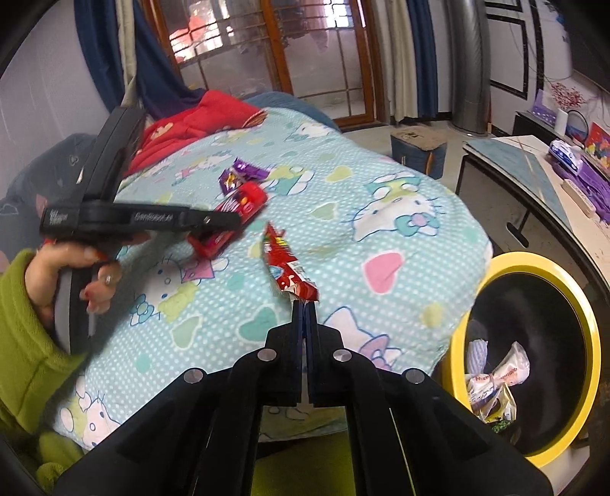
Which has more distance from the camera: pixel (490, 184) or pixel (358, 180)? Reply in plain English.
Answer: Between pixel (358, 180) and pixel (490, 184), the greater distance from the camera belongs to pixel (490, 184).
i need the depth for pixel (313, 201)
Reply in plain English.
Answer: Pixel (313, 201) is at a depth of 253 mm.
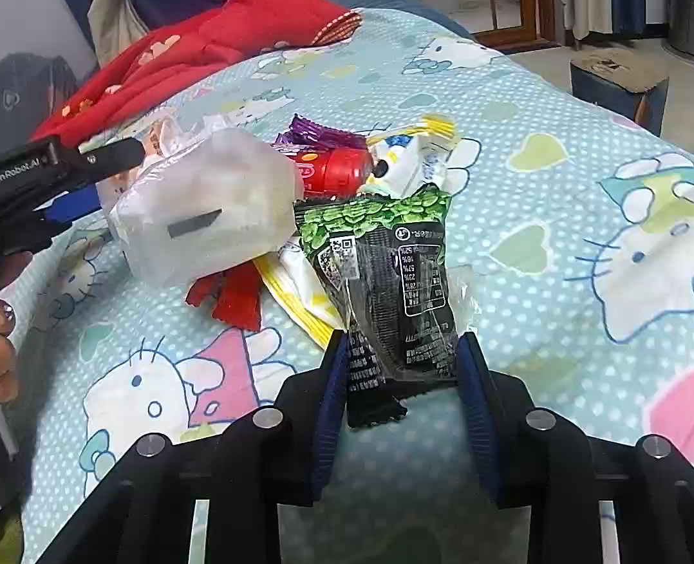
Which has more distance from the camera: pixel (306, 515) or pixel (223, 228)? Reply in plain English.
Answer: Between pixel (223, 228) and pixel (306, 515), the greater distance from the camera belongs to pixel (223, 228).
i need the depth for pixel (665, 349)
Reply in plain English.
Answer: Pixel (665, 349) is at a depth of 96 mm.
